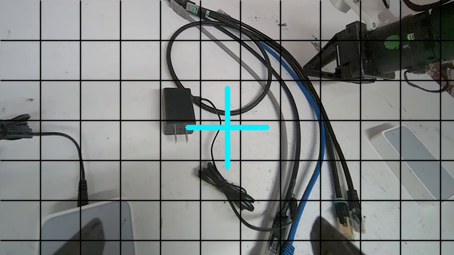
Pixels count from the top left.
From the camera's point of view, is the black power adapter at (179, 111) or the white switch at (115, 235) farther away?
the black power adapter
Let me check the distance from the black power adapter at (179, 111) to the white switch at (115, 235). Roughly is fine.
13 cm
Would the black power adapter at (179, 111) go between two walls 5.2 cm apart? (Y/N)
Y
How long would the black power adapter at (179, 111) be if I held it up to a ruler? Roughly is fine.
5 cm
